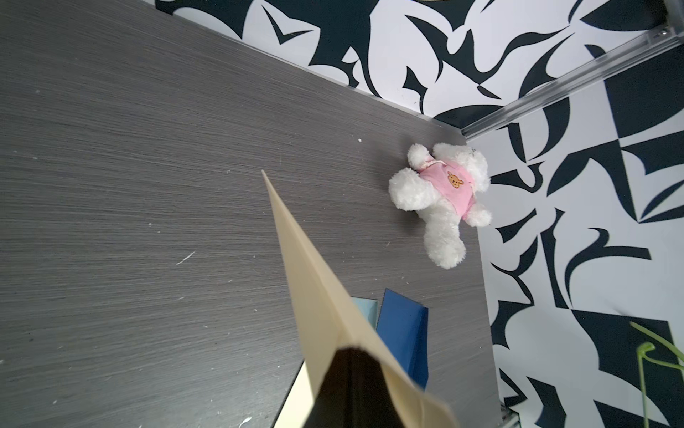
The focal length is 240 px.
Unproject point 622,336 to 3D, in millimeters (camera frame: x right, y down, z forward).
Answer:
(550, 247, 478)

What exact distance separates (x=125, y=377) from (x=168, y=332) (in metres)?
0.050

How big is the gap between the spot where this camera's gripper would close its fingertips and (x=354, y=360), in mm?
22

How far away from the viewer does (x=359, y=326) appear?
8.9 cm

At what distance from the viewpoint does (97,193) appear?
0.907 ft

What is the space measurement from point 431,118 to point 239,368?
69.4 centimetres

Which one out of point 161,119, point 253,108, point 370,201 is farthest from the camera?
point 370,201

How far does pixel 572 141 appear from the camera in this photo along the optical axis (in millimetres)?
569

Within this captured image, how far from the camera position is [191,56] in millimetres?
365

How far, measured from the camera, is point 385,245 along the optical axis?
492mm

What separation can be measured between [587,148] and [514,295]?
14.90 inches

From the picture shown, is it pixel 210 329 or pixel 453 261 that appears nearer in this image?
pixel 210 329

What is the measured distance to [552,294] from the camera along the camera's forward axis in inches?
22.75

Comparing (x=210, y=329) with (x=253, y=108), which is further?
(x=253, y=108)

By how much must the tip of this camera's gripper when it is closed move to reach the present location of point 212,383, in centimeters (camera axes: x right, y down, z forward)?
(-17.1, 15.9, 20.6)

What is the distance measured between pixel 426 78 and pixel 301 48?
28.5cm

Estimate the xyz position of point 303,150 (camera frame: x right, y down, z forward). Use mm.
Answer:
(-81, -95, 436)

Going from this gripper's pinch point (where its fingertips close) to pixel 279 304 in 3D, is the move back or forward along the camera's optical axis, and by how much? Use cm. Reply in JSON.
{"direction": "forward", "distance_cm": 26.5}

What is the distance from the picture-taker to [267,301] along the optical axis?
35.2 cm

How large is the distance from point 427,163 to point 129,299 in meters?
0.535

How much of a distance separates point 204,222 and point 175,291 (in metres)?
0.086

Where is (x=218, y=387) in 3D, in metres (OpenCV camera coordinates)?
(-0.165, 0.217, 0.303)

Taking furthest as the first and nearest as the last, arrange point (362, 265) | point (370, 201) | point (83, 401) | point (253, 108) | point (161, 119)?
point (370, 201) → point (362, 265) → point (253, 108) → point (161, 119) → point (83, 401)

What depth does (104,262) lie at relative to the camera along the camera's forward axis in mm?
269

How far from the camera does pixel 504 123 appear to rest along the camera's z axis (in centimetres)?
69.5

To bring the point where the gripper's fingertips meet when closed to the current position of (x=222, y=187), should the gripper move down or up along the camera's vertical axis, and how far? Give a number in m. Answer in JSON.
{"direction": "up", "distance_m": 0.075}

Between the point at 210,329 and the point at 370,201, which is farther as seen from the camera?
the point at 370,201
